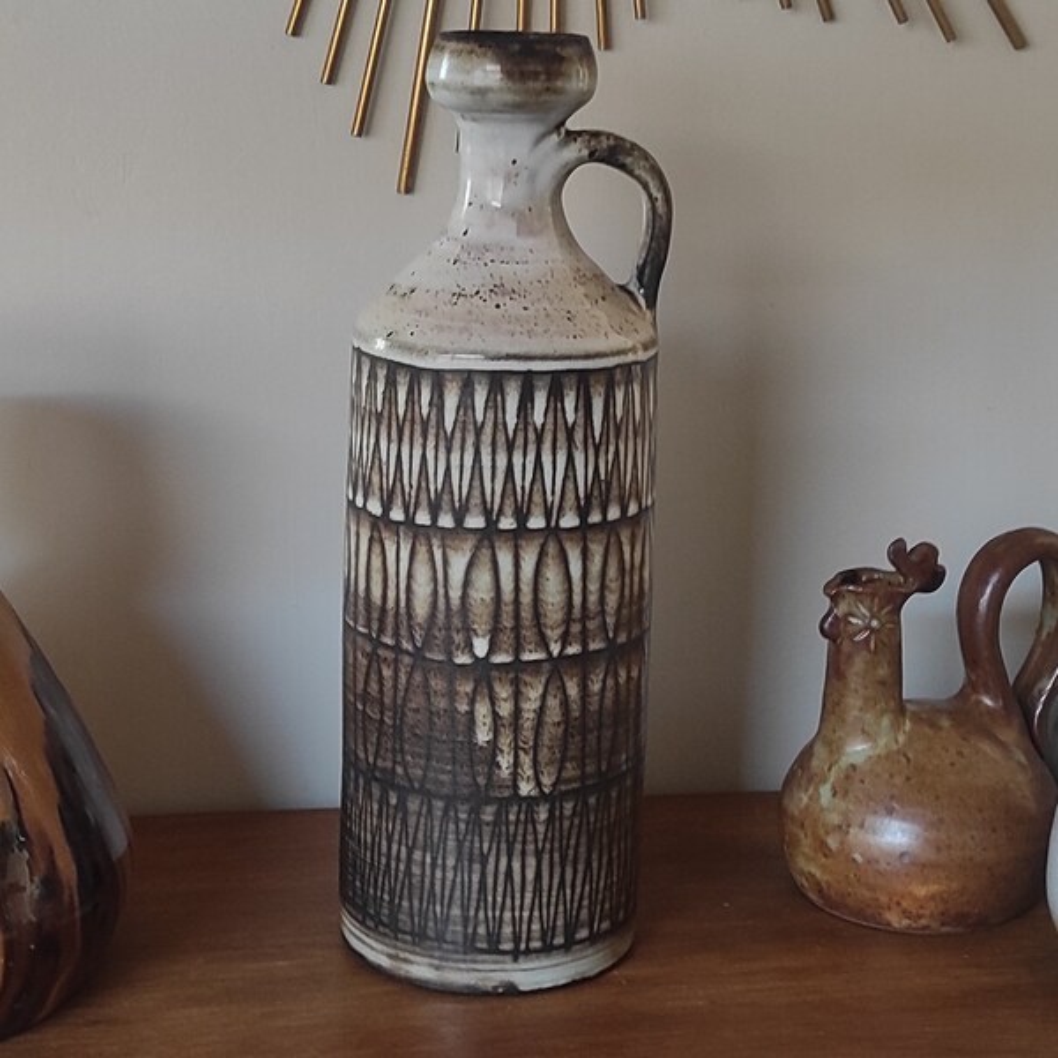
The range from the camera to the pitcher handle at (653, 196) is 105.5cm.
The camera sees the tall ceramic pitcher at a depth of 101.7cm.
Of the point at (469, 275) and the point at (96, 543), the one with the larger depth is the point at (96, 543).
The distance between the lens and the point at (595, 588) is 103.5cm.
